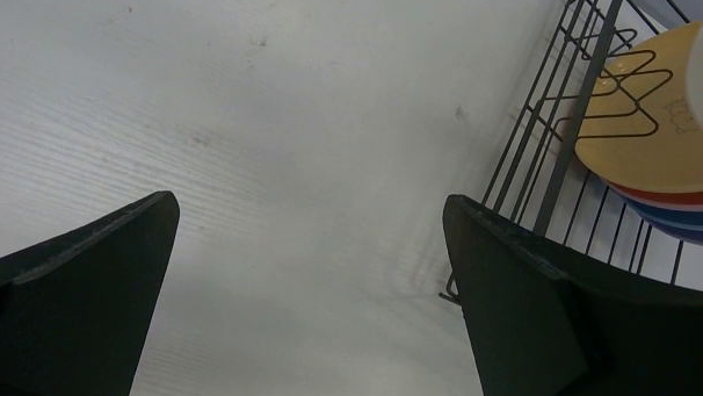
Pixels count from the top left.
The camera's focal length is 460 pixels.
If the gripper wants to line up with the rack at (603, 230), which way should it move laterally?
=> right
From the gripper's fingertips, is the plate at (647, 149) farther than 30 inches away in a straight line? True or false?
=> false
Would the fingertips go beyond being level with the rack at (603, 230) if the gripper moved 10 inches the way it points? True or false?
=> true
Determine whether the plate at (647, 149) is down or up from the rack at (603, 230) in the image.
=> up
